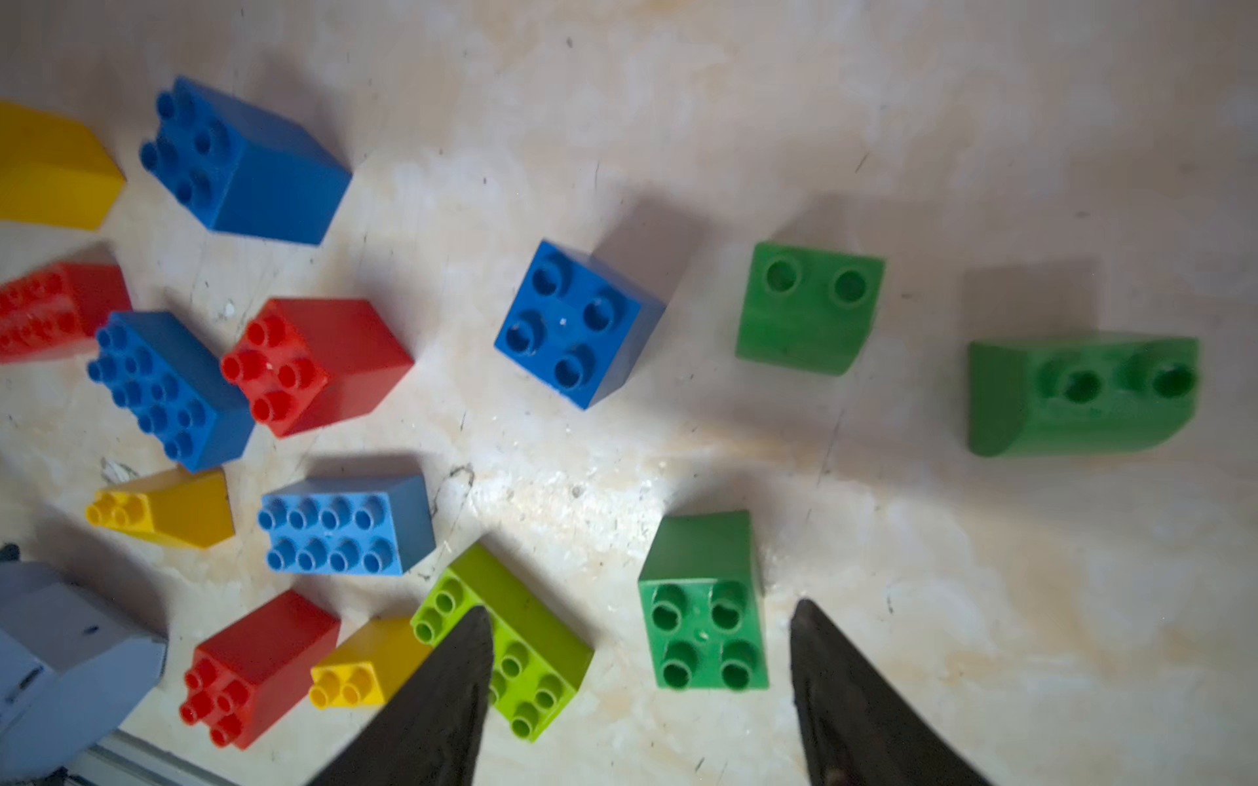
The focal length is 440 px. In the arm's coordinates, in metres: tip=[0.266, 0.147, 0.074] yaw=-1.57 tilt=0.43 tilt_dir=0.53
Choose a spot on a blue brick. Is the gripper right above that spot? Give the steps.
Blue brick: pixel (238, 162)
Spot straight below the gripper: (658, 572)
Offset right in the image: about -0.132 m
Offset up in the image: about 0.109 m
Image right, in the arm's axes = (cos(yaw), sin(yaw)) = (cos(-1.57), sin(-1.57)) = (0.001, -1.000)
Image up, in the arm's axes = (-sin(yaw), cos(yaw)) = (1.000, 0.001)
Move = offset right * image right + offset up * image up = -0.132 * (0.001, -1.000) + 0.109 * (1.000, 0.001) = (0.109, 0.132) m
Goal = tip + move = (0.266, 0.147) + (0.109, 0.132) = (0.375, 0.279) m
Distance to move = sqrt(0.109^2 + 0.132^2) = 0.171 m
Lined up (within 0.02 m)? 0.171 >= 0.02, so no
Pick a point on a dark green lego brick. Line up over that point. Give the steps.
Dark green lego brick: pixel (1103, 391)
Spot straight below the gripper: (658, 572)
Offset right in the image: about 0.098 m
Offset up in the image: about 0.050 m
Image right, in the arm's axes = (cos(yaw), sin(yaw)) = (cos(-1.57), sin(-1.57)) = (0.001, -1.000)
Image up, in the arm's axes = (-sin(yaw), cos(yaw)) = (1.000, 0.001)
Move = offset right * image right + offset up * image up = 0.098 * (0.001, -1.000) + 0.050 * (1.000, 0.001) = (0.050, -0.098) m
Goal = tip + move = (0.266, 0.147) + (0.050, -0.098) = (0.316, 0.049) m
Distance to move = sqrt(0.050^2 + (-0.098)^2) = 0.110 m
Lined up to begin with (within 0.02 m)? 0.110 >= 0.02, so no
